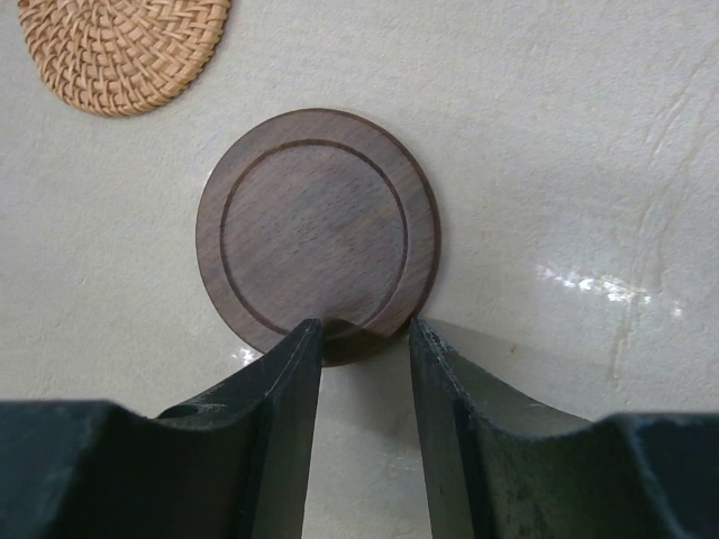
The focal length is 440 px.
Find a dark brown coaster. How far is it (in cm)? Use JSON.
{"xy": [318, 224], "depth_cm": 15.3}
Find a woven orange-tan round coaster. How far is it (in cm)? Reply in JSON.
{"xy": [114, 56], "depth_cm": 17.1}
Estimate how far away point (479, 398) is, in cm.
8.2
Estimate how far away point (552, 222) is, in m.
0.14
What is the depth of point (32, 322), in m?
0.20
